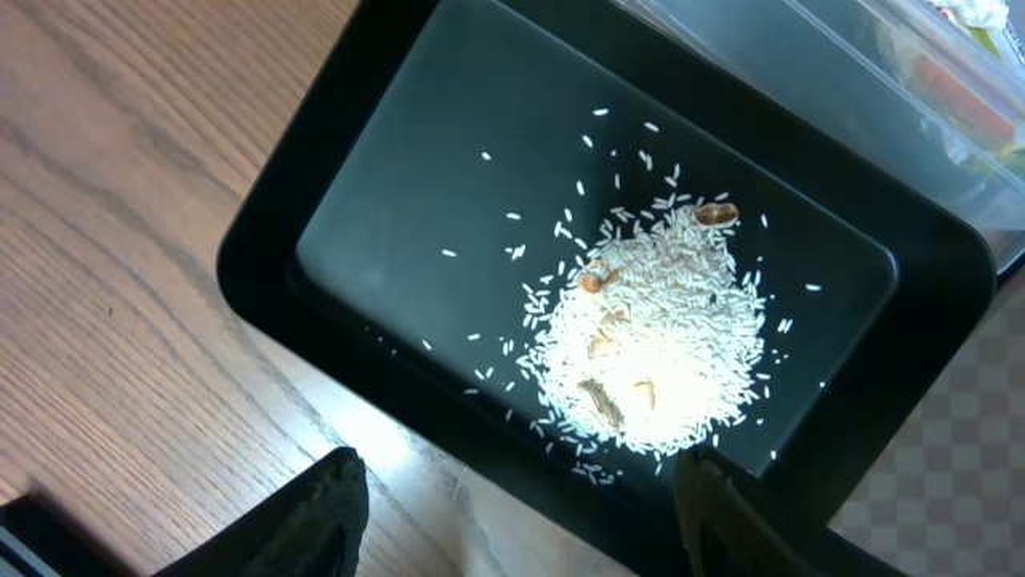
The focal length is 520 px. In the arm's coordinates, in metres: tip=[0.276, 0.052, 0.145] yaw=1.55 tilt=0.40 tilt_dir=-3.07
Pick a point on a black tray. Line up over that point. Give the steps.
Black tray: pixel (340, 279)
Going straight down, the gripper lands at: (526, 343)
Error right in the image: about -0.091 m
Error up in the image: about 0.029 m
Image right, in the arm's axes = (cos(yaw), sin(yaw)) = (cos(1.55), sin(1.55)) = (0.021, 1.000)
Image up, in the arm's axes = (-sin(yaw), cos(yaw)) = (-1.000, 0.021)
Move = error right * image right + error up * image up = -0.091 * (0.021, 1.000) + 0.029 * (-1.000, 0.021) = (-0.031, -0.090) m
Goal = tip + move = (0.276, 0.052) + (-0.031, -0.090) = (0.245, -0.038) m
Distance to move = sqrt((-0.031)^2 + (-0.090)^2) = 0.095 m
Lined up before moving (within 0.02 m)? 0.095 >= 0.02, so no
